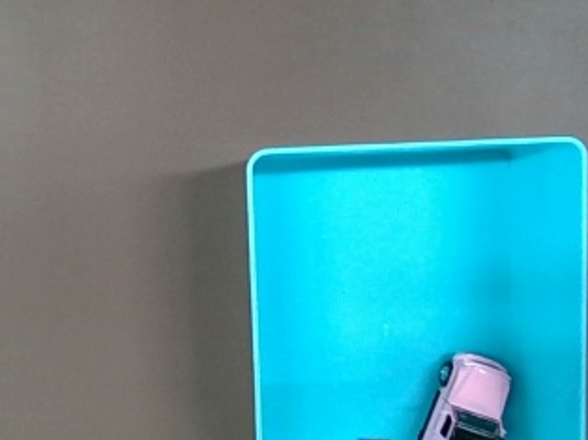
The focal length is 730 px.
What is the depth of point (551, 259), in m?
0.514
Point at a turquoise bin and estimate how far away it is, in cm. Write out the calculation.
Pixel: (403, 255)
Opposite edges: (255, 365), (584, 355)
Size in pixels = sqrt((584 - 255)**2 + (365 - 355)**2) = 329 px
Physical size ~ 23.5 cm
Depth = focal length * physical size / size in pixels = 730 * 23.5 / 329 = 52.1 cm
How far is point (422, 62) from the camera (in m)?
0.562
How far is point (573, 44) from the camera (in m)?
0.560
